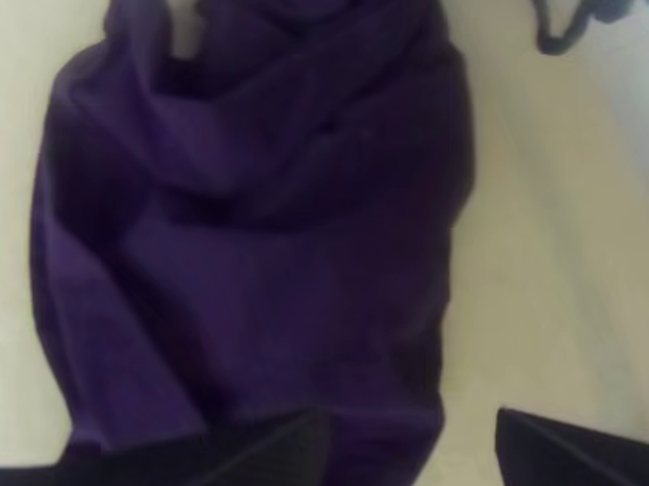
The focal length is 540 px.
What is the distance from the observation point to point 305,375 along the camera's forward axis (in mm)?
236

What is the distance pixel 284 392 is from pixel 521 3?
566 millimetres

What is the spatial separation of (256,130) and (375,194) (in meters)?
0.068

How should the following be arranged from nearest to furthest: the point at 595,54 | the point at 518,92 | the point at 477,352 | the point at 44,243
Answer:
the point at 44,243 < the point at 477,352 < the point at 518,92 < the point at 595,54

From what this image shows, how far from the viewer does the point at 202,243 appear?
0.232 metres

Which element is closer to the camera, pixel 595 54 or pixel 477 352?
pixel 477 352

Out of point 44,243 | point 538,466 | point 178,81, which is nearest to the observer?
point 538,466

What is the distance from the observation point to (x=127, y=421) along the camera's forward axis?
0.210 meters

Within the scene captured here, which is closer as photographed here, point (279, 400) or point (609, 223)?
point (279, 400)

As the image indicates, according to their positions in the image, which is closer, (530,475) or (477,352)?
(530,475)

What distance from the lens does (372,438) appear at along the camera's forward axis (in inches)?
9.79

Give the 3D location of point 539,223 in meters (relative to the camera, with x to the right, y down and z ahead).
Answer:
(0.187, -0.019, 0.440)

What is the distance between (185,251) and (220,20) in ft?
0.449

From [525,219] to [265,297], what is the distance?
0.916ft

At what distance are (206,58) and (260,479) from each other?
0.244 metres

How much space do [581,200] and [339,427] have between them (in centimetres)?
38.2

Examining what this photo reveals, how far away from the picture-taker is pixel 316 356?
9.40 inches

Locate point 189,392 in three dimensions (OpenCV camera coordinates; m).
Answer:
(-0.061, 0.064, 0.225)

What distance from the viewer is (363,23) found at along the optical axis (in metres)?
0.316

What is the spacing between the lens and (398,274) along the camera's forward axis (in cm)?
26.1

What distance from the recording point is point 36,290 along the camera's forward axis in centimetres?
21.8

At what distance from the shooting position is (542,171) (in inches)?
18.53

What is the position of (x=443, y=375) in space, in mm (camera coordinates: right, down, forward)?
(75, 84, 326)
